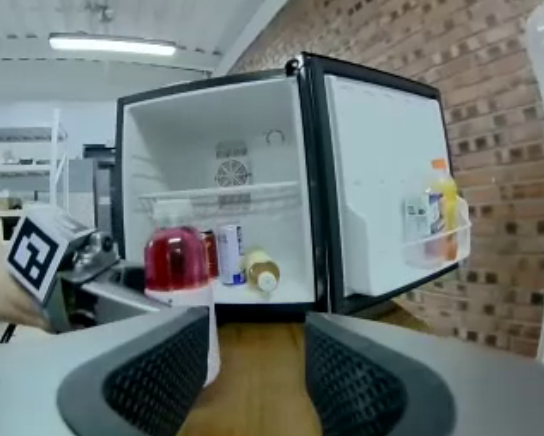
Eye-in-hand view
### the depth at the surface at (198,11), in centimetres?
201.0 centimetres

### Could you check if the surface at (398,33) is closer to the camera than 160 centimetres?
yes

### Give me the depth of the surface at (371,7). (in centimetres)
98.6 centimetres

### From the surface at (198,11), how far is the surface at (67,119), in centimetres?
424.7 centimetres

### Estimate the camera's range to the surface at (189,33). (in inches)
92.3 inches

